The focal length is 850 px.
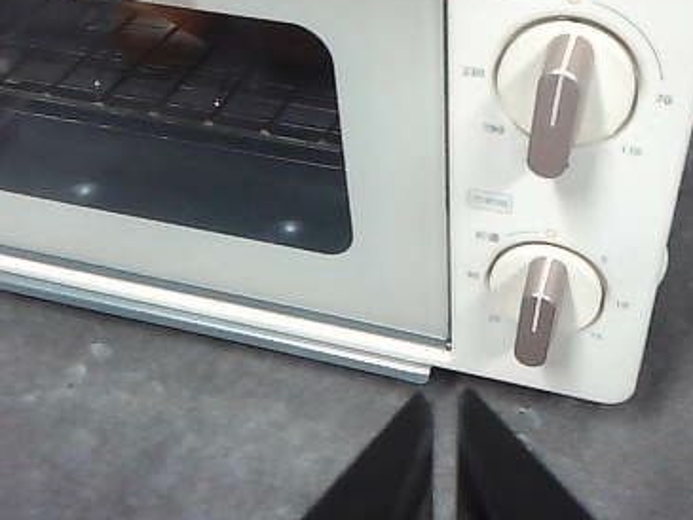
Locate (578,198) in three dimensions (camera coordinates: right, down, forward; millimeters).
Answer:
(65, -17, 233)

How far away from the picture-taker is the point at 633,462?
0.998 ft

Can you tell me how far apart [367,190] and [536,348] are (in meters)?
0.071

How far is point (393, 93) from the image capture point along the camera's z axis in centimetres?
23.5

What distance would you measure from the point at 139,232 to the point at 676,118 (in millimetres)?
196

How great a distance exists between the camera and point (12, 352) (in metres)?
0.370

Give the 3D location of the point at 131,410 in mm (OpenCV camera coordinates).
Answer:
(-81, 57, 343)

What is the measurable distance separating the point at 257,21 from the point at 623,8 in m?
0.100

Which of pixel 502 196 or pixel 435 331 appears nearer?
pixel 502 196

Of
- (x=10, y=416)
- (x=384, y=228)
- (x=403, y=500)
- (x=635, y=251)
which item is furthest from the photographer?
(x=10, y=416)

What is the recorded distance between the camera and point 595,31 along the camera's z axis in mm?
196

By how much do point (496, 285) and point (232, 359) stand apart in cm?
13.4

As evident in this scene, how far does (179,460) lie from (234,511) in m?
0.031

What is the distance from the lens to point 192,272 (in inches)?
12.82

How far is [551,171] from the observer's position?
8.20 inches

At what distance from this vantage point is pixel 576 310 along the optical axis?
0.261 m

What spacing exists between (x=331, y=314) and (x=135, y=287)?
0.260ft

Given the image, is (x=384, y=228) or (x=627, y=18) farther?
(x=384, y=228)

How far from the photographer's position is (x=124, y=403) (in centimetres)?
34.6

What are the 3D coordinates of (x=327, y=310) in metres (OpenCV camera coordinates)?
(-0.007, 0.018, 0.315)

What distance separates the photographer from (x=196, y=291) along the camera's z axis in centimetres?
33.3

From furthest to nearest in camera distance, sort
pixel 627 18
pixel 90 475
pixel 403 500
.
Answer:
pixel 90 475, pixel 627 18, pixel 403 500

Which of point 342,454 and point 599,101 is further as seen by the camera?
point 342,454
